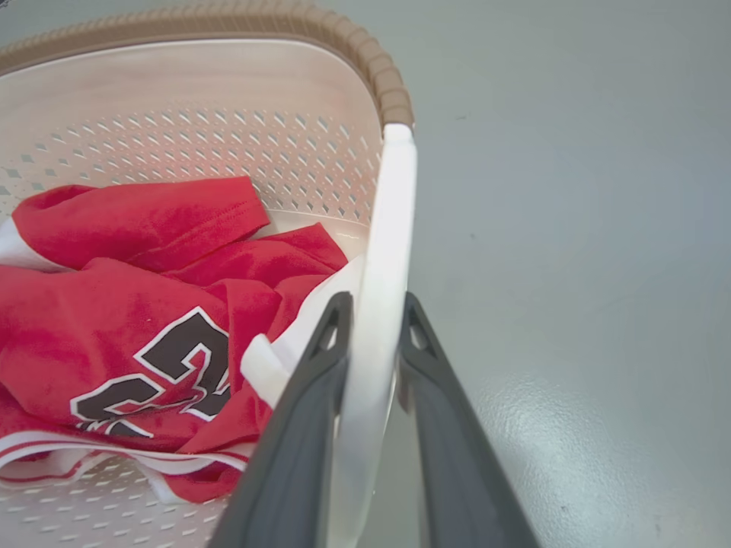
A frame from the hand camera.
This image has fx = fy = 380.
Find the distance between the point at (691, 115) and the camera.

I'd say 24.0 centimetres.

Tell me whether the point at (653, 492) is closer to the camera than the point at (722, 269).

Yes

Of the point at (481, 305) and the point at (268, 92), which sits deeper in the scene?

The point at (481, 305) is deeper.

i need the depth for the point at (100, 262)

Around 20.4 centimetres.

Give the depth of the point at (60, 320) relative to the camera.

Around 18.9 centimetres.

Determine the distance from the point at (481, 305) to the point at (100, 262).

That's roughly 21.9 centimetres.

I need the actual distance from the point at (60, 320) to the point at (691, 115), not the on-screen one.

Around 39.9 centimetres.

